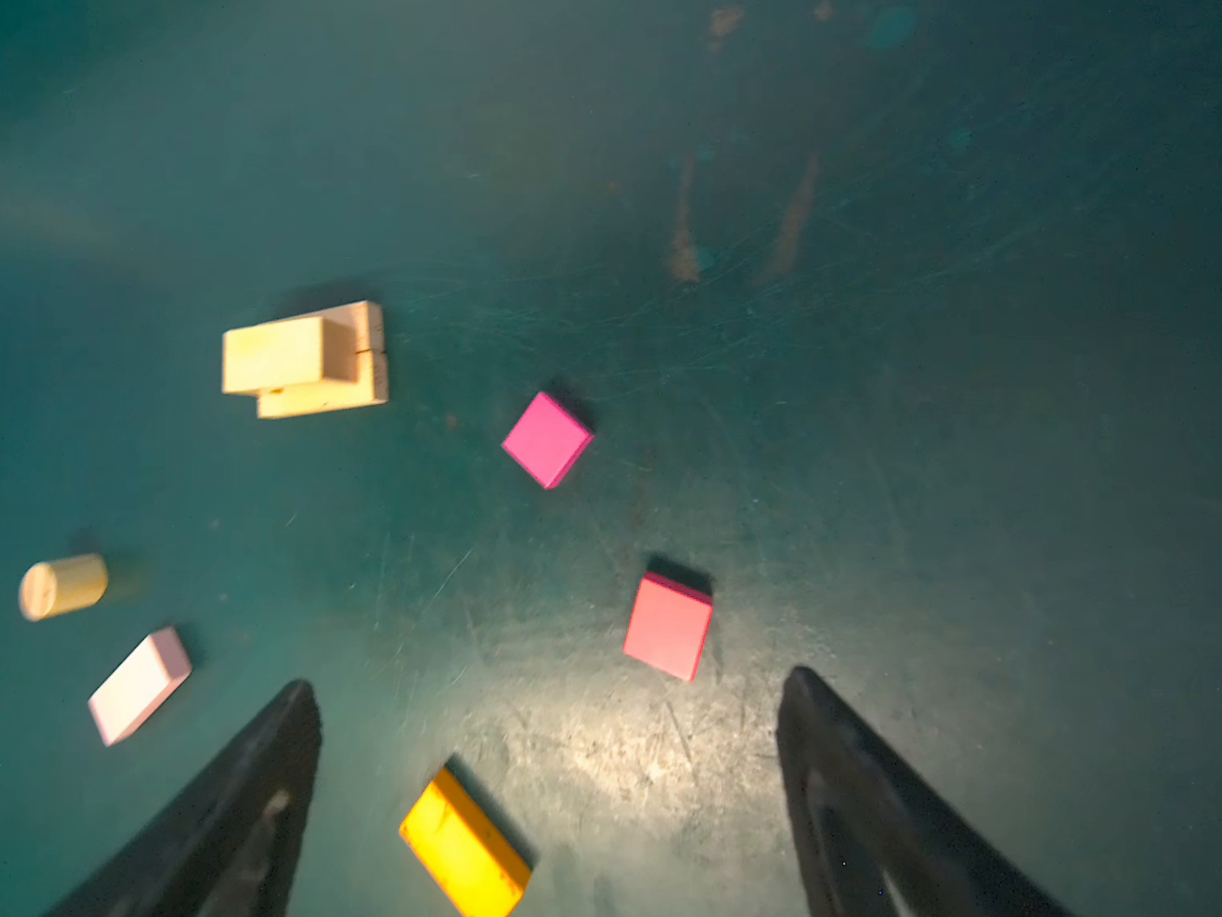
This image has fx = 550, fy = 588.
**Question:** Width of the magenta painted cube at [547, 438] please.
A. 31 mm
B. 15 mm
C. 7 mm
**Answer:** A

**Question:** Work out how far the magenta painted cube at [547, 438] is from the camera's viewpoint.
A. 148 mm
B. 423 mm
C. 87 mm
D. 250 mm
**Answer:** D

